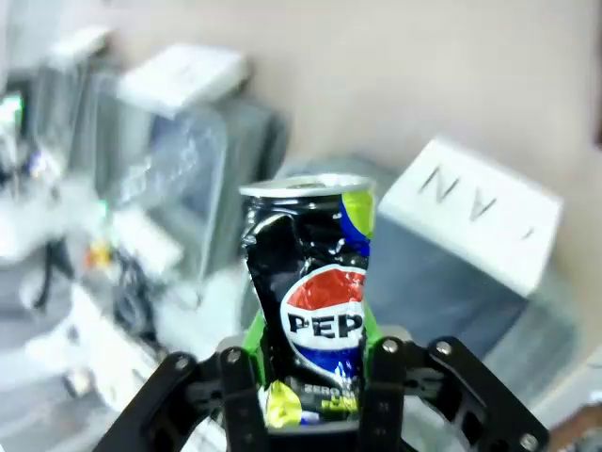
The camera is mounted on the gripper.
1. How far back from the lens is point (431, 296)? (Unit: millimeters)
338 mm
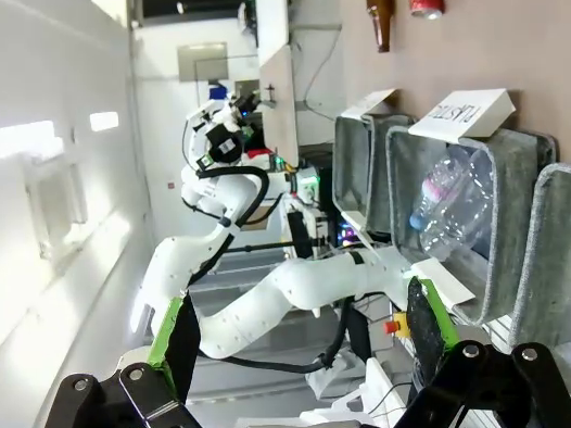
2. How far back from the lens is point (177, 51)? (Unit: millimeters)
5133 mm
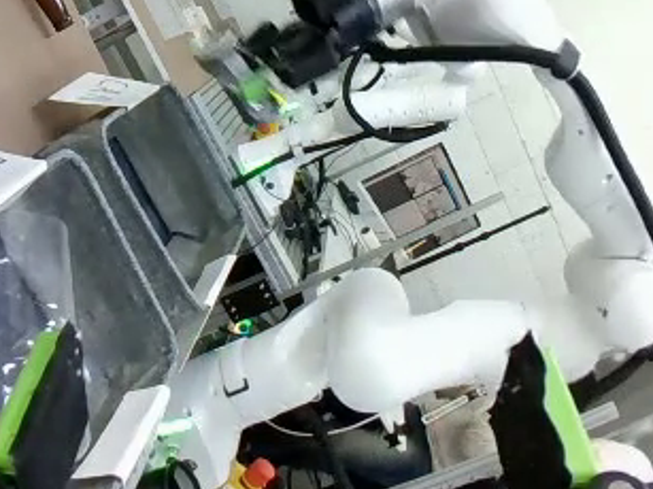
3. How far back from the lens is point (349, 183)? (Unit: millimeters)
2996 mm
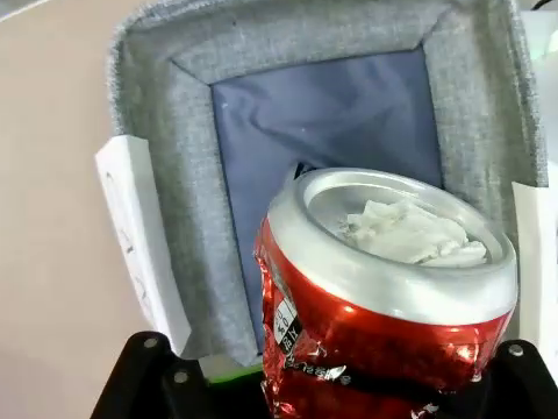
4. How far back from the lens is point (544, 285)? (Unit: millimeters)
201 mm
